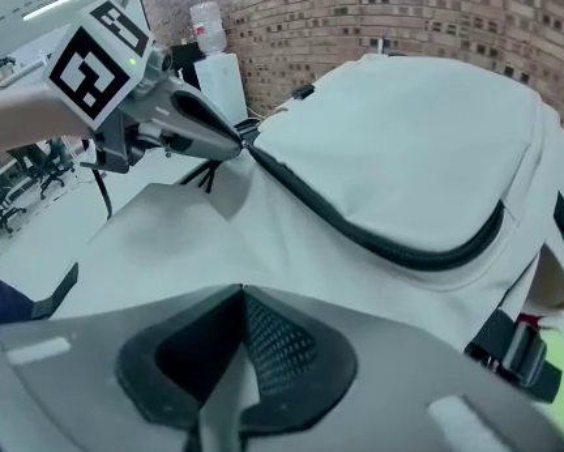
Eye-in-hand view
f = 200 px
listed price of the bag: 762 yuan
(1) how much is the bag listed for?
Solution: 762 yuan
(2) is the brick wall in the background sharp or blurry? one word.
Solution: blurry
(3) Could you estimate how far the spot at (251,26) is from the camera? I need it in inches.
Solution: about 41.5 inches
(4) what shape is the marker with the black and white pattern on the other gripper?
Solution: it's a cube-like block with square faces.
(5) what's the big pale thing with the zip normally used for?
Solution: it's a backpack, used for carrying your things around.
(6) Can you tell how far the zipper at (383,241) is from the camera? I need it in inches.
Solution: about 5.1 inches
